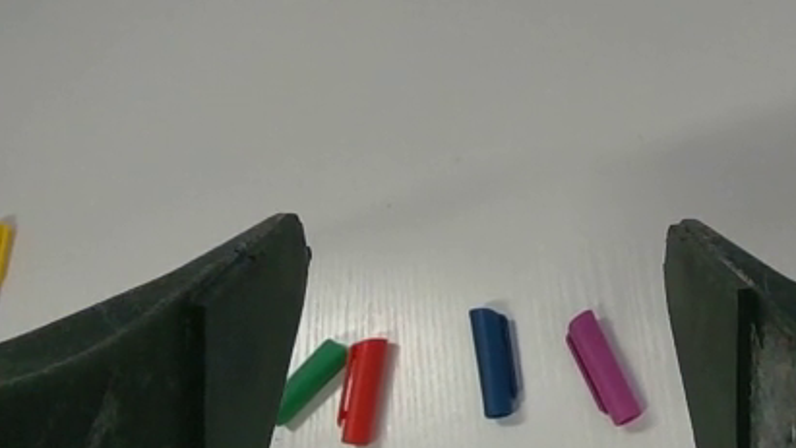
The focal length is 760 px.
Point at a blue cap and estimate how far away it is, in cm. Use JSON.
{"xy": [492, 336], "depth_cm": 29.5}
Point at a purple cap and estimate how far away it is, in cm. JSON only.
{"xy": [587, 342], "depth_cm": 28.2}
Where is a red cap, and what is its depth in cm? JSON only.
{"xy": [368, 355], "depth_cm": 30.6}
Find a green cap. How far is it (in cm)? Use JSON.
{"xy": [316, 371], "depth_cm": 31.1}
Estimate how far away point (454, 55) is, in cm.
37.6
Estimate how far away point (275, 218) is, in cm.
14.6
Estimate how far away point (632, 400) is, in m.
0.271
